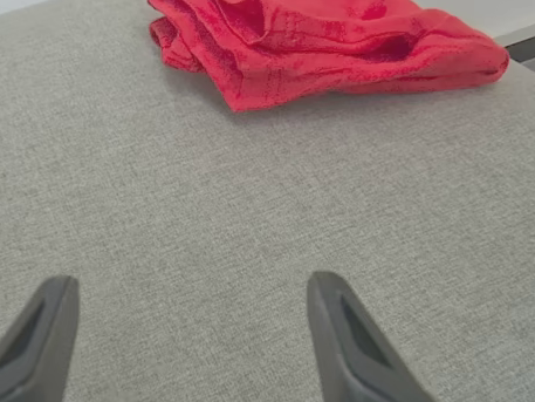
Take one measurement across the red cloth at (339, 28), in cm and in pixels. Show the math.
Real span ≈ 16.4 cm
Endpoints: (151, 31), (469, 27)
Span in the image = √((469 − 151)² + (31 − 27)²) = 318 px
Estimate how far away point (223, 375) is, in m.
0.20
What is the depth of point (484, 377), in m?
0.19
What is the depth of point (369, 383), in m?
0.08
